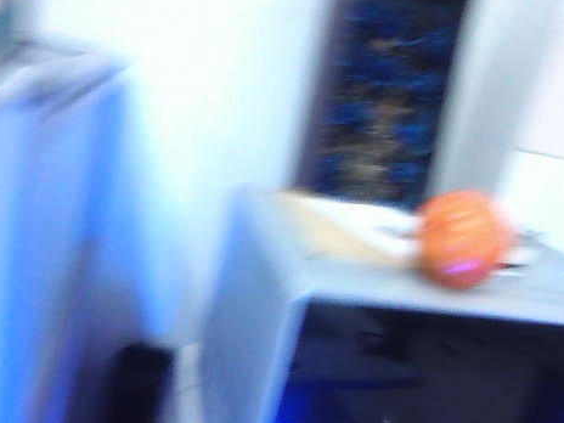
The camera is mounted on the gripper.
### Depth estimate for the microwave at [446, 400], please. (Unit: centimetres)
roughly 40.9 centimetres

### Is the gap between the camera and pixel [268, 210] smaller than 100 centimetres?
yes

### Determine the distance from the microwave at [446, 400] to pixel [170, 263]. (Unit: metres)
roughly 0.646 metres

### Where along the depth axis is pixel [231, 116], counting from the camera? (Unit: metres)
roughly 0.922 metres

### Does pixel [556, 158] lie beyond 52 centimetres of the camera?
yes

